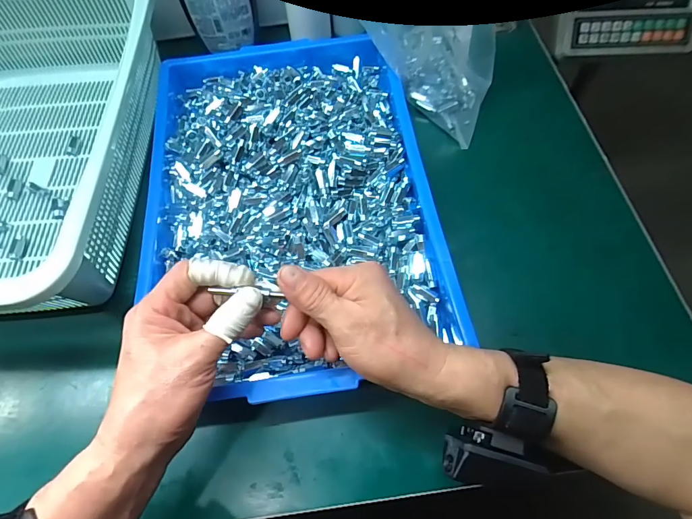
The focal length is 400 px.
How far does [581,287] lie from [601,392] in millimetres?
147

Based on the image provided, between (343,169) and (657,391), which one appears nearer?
(657,391)

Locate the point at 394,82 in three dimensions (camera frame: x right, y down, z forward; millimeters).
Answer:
(57, -208, 472)

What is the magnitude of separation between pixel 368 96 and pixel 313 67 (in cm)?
8.5

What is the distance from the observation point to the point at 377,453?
342 mm

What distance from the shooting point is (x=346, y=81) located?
49.9cm

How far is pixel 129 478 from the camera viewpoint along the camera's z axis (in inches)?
9.45

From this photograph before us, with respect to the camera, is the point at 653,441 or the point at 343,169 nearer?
the point at 653,441

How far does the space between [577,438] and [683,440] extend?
0.198 feet

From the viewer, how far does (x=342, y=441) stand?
13.50 inches

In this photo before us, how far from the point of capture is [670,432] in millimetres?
254

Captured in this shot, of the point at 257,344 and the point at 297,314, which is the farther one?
the point at 257,344

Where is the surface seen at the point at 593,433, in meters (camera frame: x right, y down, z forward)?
(0.161, 0.113, 0.262)

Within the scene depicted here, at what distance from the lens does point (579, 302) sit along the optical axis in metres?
0.383

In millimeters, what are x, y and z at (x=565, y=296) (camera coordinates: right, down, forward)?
(211, 36, 387)

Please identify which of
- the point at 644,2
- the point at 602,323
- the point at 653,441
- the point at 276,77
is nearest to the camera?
the point at 653,441

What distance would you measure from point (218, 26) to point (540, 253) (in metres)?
0.487

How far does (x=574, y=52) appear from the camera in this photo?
728mm

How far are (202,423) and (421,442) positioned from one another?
0.192 metres

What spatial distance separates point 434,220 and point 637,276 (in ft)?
0.646

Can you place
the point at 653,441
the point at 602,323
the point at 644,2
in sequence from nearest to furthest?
the point at 653,441
the point at 602,323
the point at 644,2

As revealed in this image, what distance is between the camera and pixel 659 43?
2.369 feet

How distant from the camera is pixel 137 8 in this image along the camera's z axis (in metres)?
0.437
